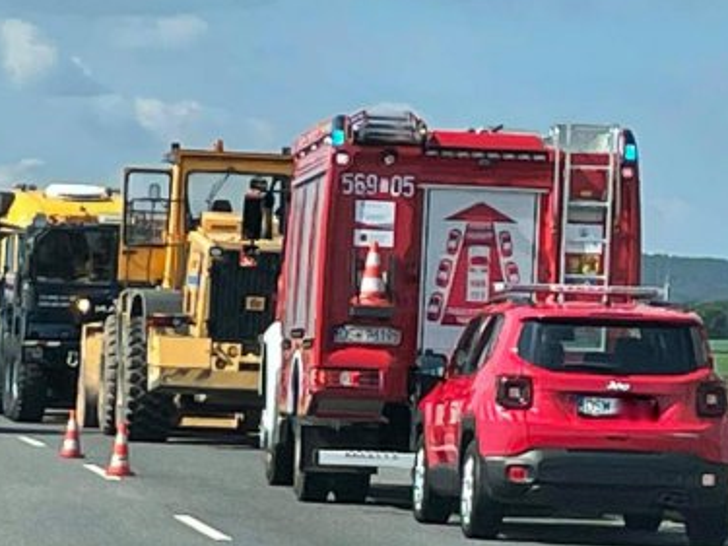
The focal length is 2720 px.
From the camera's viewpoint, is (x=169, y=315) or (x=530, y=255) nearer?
(x=530, y=255)

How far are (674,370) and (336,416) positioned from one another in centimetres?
431

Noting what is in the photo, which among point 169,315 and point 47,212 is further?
point 47,212

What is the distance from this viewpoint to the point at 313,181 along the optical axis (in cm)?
2403

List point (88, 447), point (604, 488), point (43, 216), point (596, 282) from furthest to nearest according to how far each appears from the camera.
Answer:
point (43, 216), point (88, 447), point (596, 282), point (604, 488)

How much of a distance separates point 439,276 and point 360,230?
793 millimetres

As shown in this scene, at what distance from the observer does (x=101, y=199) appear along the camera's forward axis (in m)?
41.5

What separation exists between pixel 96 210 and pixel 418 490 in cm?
2006

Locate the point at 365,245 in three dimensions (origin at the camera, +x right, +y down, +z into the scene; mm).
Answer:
(16, -230, 22953)

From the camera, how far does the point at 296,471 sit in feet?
78.8

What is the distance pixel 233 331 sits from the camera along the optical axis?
32.8 metres

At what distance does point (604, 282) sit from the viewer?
22794mm

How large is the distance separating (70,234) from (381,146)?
1692 cm

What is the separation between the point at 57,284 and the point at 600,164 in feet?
57.6

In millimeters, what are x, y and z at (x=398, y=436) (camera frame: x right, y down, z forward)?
(299, 1394, 23238)

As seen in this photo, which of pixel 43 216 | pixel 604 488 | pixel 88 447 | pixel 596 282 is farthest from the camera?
pixel 43 216

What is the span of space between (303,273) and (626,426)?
18.7ft

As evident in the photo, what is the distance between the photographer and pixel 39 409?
39.8 metres

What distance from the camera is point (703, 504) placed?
19.1m

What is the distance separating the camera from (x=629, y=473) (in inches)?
748

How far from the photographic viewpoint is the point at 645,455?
19029mm

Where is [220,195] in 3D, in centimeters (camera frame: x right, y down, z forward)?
(-182, -98, 3443)

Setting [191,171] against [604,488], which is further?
[191,171]
